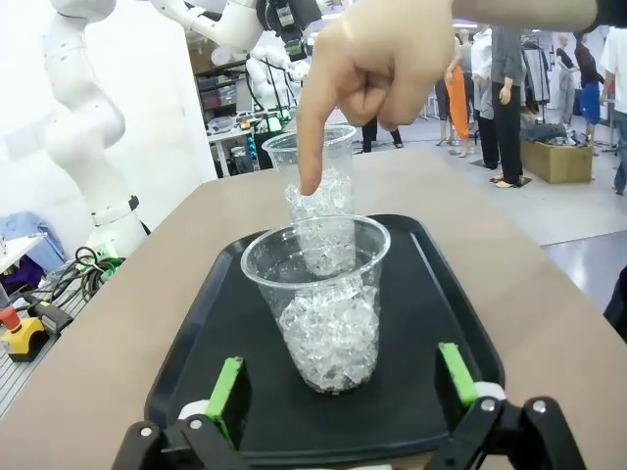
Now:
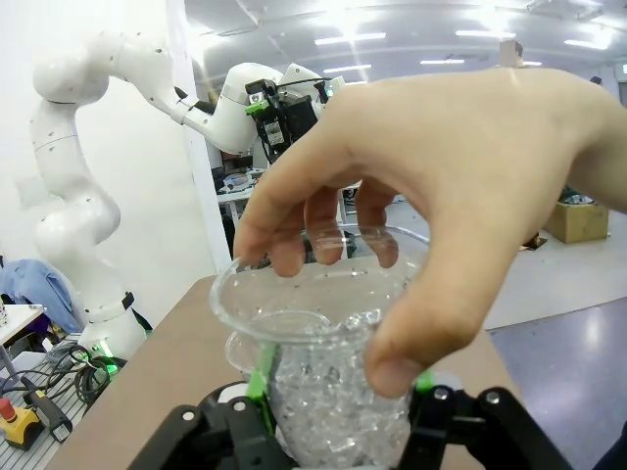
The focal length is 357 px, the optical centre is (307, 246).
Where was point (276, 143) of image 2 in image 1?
[287, 24]
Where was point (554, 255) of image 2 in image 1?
[538, 192]
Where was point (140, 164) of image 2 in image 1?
[131, 100]
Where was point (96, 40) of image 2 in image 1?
out of view
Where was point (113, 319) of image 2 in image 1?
[119, 220]
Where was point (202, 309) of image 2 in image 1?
[209, 200]
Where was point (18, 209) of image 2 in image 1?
[7, 162]
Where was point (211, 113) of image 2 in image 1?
[217, 20]
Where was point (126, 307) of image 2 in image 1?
[132, 208]
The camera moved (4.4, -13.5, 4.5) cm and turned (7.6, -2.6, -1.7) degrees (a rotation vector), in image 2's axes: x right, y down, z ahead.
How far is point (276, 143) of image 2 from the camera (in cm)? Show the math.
In image 1: (287, 24)
Lens distortion: too large to triangulate
Depth ≈ 47.9 cm
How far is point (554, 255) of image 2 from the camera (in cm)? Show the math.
In image 1: (538, 192)
Lens distortion: too large to triangulate
Depth ≈ 259.1 cm
